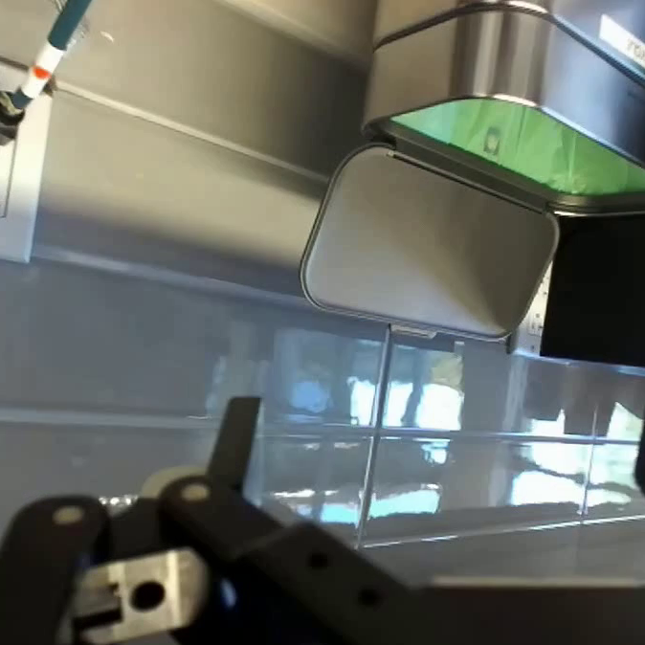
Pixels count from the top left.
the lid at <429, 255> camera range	51 centimetres
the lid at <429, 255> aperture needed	11 centimetres
